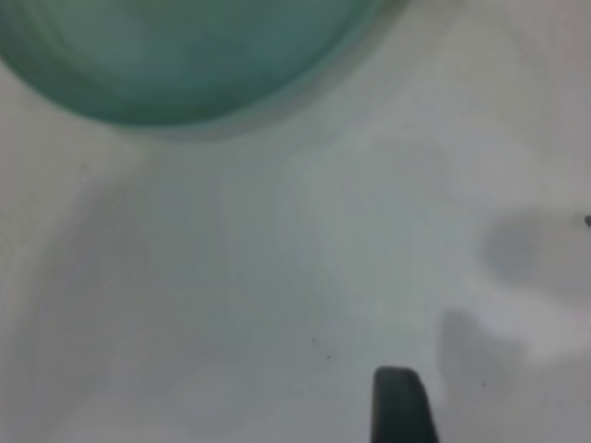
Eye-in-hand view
distance camera the plate near [168, 38]
I need it in inches.

10 inches

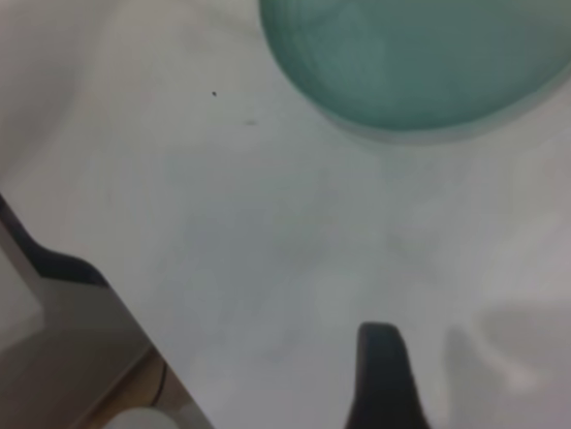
distance camera the green plate near [427, 41]
I need it in inches.

14 inches

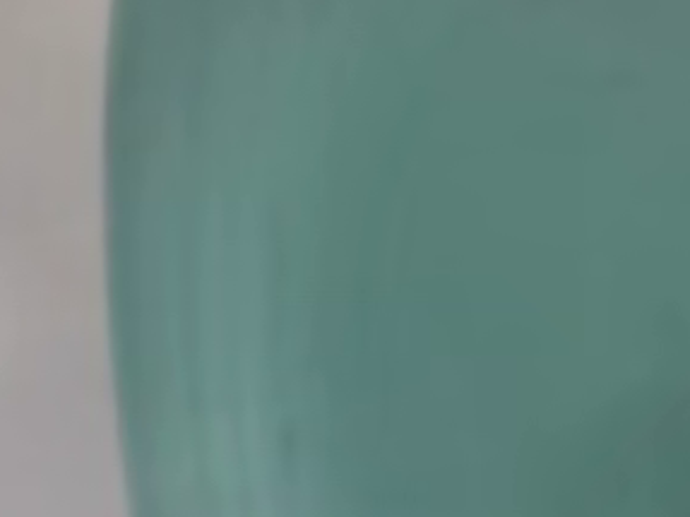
distance camera pixel [13, 61]
I need it in inches.

15 inches

